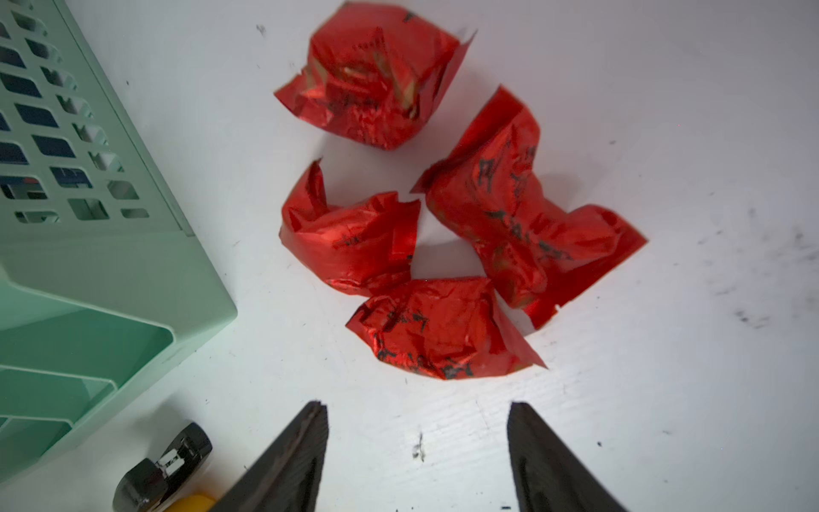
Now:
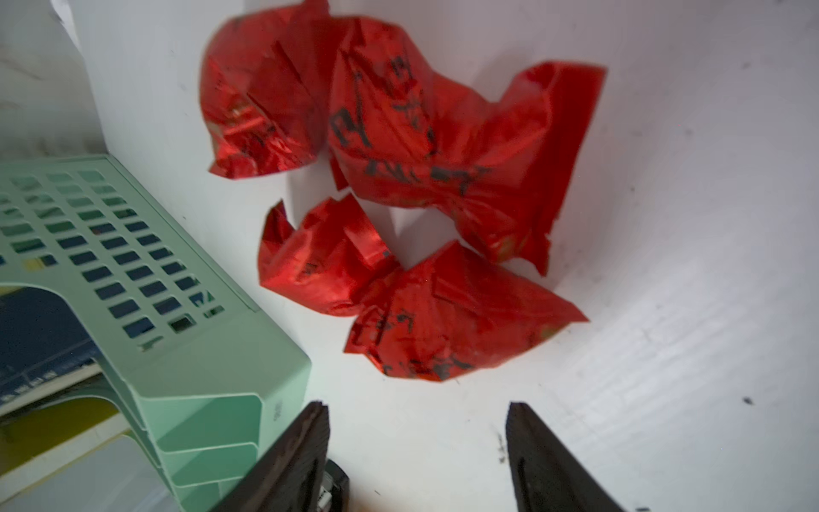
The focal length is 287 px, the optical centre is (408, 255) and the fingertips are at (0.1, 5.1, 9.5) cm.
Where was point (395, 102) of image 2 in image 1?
[513, 172]
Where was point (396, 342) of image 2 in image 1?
[407, 335]
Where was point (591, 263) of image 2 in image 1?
[553, 331]
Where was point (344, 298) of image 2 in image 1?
[356, 278]
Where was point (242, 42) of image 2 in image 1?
[409, 35]
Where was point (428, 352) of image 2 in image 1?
[439, 353]
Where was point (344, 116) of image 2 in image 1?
[489, 165]
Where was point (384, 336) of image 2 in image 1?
[397, 327]
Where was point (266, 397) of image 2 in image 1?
[180, 338]
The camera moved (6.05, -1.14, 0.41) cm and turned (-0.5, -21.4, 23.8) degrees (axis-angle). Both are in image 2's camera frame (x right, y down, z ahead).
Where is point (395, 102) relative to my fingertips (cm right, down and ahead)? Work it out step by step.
Match in image 1: (513, 172)
Lens distortion: small
Corrected for the turn = (513, 172) rotated by (0.5, 21.4, -23.8) degrees = (600, 83)
Shift in x = 600 - 395 = 205 px
Pixels from centre = 600 - 408 = 192 px
Depth = (focal length × move right - pixels from centre × move ahead) / shift = (287 × 6.05 - 192 × 0.41) / 205 = (1736.35 - 78.72) / 205 = 1657.63 / 205 = 8.1 cm
Right of the camera ≈ -0.4 cm
Down from the camera ≈ -4.0 cm
From the fingertips = (right, down, depth) - fingertips = (-0.4, -4.0, 8.1) - (0.1, 5.1, 9.5) = (-0.5, -9.1, -1.4) cm
Would closing now pinch that exact spot? no
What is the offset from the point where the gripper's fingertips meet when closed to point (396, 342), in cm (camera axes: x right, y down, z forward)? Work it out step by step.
Match in image 1: (407, 335)
Lens distortion: small
Corrected for the turn = (407, 335) rotated by (0.5, 21.4, -23.8) degrees = (552, 309)
Shift in x = 552 - 396 = 156 px
Pixels from centre = 552 - 408 = 144 px
Depth = (focal length × move right - pixels from centre × move ahead) / shift = (287 × 6.05 - 144 × 0.41) / 156 = (1736.35 - 59.04) / 156 = 1677.31 / 156 = 10.8 cm
Right of the camera ≈ -0.4 cm
Down from the camera ≈ 3.1 cm
From the fingertips = (right, down, depth) - fingertips = (-0.4, 3.1, 10.8) - (0.1, 5.1, 9.5) = (-0.5, -2.0, 1.3) cm
Would closing now pinch that exact spot? no
